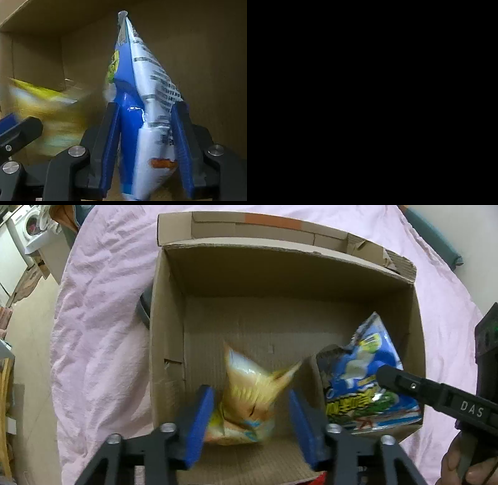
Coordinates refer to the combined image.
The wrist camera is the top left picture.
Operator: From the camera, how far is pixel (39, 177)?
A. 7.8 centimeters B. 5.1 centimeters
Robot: A
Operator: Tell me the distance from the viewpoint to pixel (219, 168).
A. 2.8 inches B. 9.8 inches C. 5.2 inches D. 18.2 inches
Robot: A
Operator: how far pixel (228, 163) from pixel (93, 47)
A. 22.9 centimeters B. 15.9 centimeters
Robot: A
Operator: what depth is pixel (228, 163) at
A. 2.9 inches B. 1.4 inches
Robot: A
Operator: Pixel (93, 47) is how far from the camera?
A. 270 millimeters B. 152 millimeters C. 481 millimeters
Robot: A
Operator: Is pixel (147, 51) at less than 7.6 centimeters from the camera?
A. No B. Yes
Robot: A
